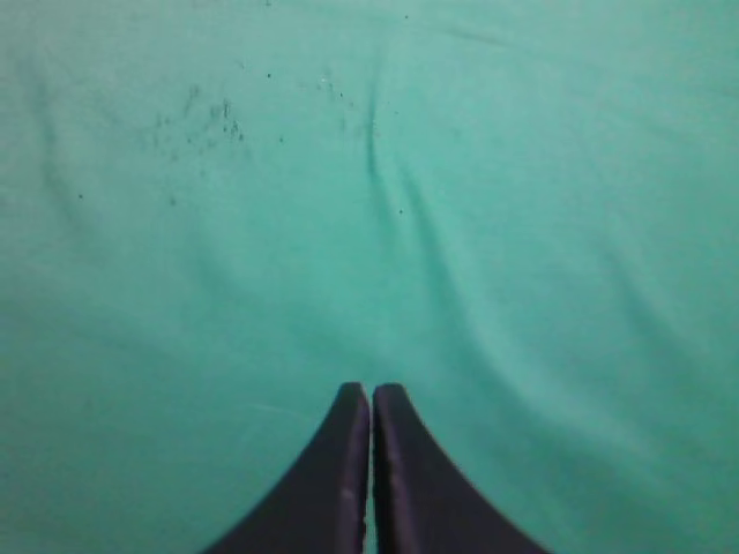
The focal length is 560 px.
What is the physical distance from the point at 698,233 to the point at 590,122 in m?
0.084

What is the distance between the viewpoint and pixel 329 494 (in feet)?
0.247

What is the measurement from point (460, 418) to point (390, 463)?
7.42 inches

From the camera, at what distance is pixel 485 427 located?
0.264 meters

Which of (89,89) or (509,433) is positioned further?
(89,89)

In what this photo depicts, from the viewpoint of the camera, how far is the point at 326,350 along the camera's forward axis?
274mm

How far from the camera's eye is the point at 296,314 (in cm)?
28.0

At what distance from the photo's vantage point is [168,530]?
0.799ft

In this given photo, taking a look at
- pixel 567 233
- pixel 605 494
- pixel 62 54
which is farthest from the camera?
pixel 62 54

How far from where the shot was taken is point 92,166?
303 millimetres

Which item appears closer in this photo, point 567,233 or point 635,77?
point 567,233

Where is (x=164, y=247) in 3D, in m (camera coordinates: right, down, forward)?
(-0.106, -0.005, 0.289)

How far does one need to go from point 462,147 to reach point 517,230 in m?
0.057

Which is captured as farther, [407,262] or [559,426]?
[407,262]

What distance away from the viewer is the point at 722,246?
0.303 meters

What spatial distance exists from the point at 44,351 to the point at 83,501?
0.071m

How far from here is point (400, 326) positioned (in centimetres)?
27.9

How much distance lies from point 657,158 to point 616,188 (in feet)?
0.107

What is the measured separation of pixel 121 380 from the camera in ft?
0.869

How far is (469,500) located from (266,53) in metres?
0.311

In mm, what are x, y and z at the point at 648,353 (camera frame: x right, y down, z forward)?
(136, 48, 281)

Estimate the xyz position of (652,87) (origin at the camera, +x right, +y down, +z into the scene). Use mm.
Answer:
(166, -100, 339)

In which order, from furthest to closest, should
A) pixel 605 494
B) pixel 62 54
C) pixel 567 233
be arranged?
1. pixel 62 54
2. pixel 567 233
3. pixel 605 494
